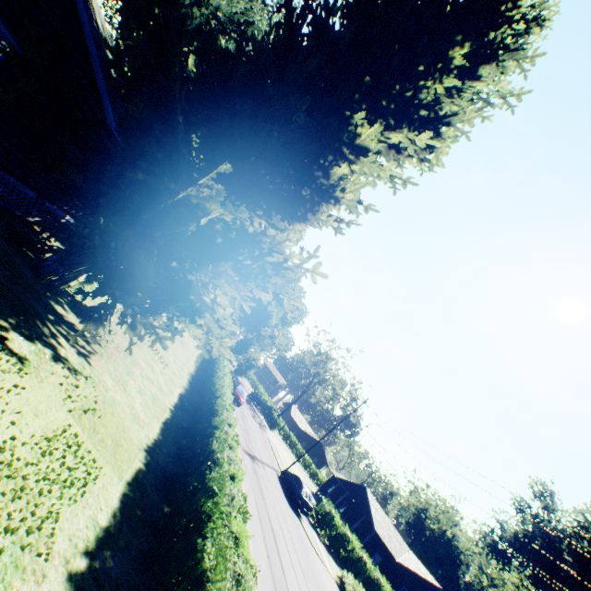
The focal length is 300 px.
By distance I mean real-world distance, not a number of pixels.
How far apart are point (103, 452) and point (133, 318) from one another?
3.20m

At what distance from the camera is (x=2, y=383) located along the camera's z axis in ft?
17.7

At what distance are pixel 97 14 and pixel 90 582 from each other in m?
15.9

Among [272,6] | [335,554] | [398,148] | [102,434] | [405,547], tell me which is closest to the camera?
[102,434]

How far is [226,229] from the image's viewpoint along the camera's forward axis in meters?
9.95

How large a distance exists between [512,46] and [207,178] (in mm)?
18705

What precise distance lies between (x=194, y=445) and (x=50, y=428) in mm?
5049

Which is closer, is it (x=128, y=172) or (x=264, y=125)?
(x=128, y=172)

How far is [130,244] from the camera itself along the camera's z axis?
407 inches

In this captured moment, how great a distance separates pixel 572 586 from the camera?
33.9m

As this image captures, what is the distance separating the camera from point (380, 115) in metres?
10.1

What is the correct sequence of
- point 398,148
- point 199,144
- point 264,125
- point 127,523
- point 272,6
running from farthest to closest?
1. point 272,6
2. point 398,148
3. point 199,144
4. point 264,125
5. point 127,523

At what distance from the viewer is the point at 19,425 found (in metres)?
5.17

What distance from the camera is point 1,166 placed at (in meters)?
8.77

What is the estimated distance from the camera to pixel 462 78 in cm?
1269

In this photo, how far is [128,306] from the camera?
795 centimetres

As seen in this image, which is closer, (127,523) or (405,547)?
(127,523)

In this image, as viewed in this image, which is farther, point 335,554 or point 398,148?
point 335,554

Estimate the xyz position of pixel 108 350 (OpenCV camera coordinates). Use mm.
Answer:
(-6694, 1967, 10578)

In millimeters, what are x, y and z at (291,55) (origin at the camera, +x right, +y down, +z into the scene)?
(-135, -7812, 9633)

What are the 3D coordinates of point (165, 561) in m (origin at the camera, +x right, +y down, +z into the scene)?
(-2.33, 4.78, 5.30)

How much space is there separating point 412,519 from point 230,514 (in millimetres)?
75490

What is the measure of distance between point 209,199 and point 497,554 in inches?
2538
